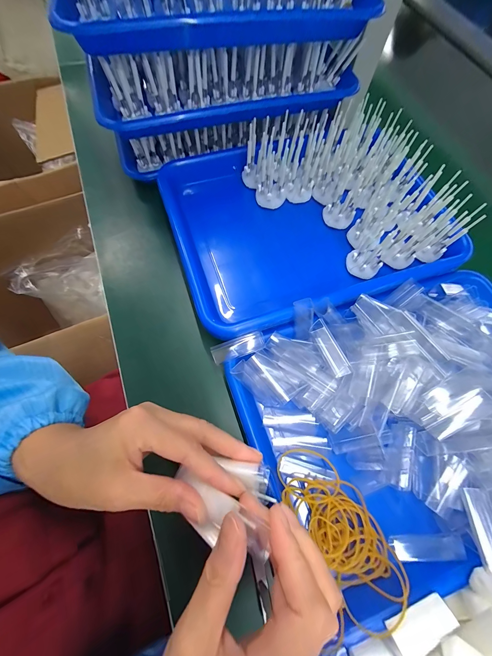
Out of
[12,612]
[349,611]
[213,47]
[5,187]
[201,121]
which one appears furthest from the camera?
[5,187]

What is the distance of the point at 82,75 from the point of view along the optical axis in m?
0.50

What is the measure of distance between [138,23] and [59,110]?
806 millimetres

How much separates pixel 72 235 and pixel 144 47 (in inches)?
22.23

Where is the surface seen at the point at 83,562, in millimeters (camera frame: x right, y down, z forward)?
(-136, 196, 217)

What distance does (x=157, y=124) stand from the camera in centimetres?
29.2

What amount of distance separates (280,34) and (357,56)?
0.14 metres

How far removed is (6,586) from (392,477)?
29.1 cm

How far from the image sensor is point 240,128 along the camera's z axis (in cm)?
36.9

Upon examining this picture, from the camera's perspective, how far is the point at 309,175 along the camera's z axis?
33.2cm

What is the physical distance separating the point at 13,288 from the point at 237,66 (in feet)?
1.68

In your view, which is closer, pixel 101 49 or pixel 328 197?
pixel 101 49

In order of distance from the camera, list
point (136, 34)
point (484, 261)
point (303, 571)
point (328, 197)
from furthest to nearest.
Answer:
point (484, 261) > point (328, 197) > point (136, 34) > point (303, 571)

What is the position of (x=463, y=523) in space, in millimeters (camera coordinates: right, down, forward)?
(185, 165, 220)

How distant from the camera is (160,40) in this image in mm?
248

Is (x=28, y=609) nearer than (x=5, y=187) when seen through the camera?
Yes

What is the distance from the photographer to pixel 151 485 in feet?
0.58

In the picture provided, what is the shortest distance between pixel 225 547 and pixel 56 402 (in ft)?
0.60

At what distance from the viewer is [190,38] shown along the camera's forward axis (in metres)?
0.25

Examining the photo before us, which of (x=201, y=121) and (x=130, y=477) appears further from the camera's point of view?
(x=201, y=121)

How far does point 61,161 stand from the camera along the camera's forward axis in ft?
2.35

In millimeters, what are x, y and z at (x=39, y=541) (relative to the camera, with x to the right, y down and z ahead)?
(-150, 155, 189)

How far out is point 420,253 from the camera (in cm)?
32.0
